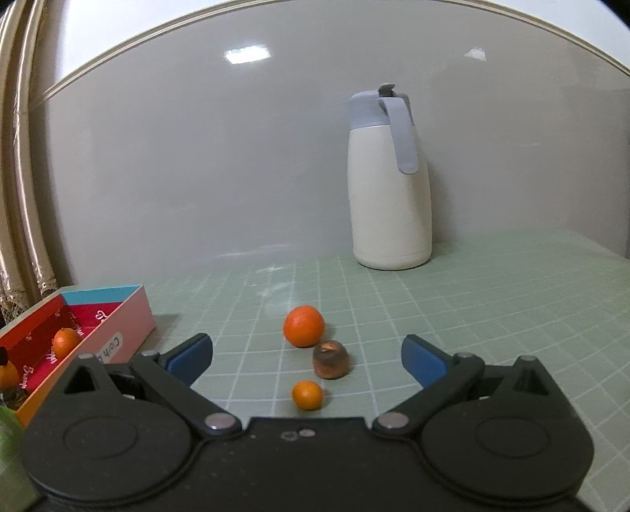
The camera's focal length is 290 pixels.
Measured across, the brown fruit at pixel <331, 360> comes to 29 mm.
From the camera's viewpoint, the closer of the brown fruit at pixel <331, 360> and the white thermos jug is the brown fruit.
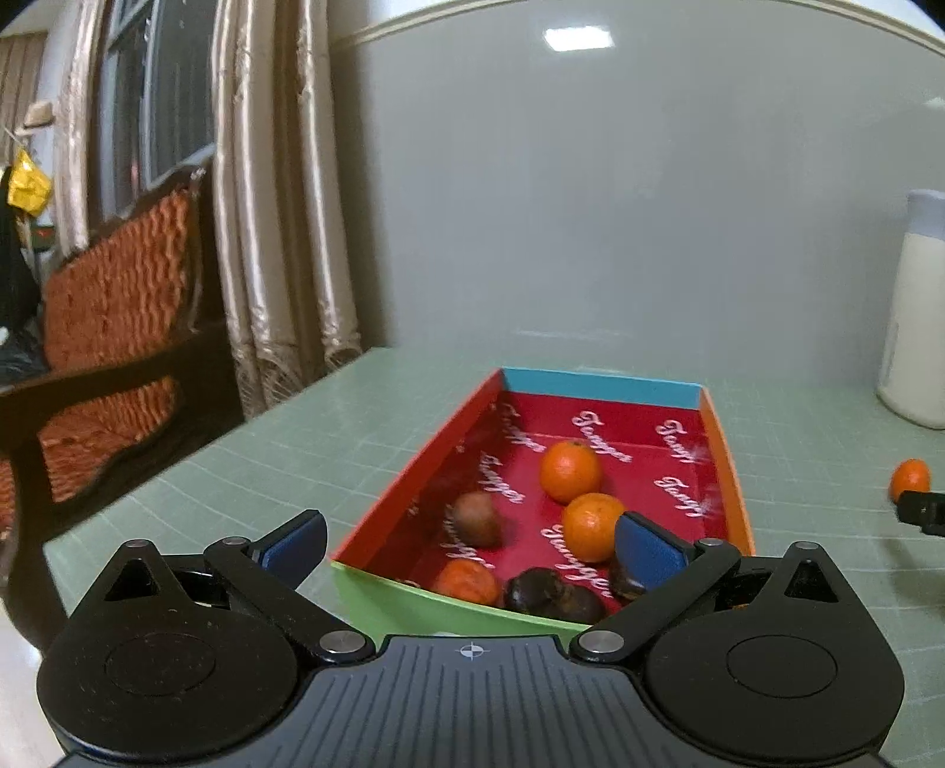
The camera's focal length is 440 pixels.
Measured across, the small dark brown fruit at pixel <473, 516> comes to 25 mm.
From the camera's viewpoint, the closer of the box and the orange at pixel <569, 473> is the orange.
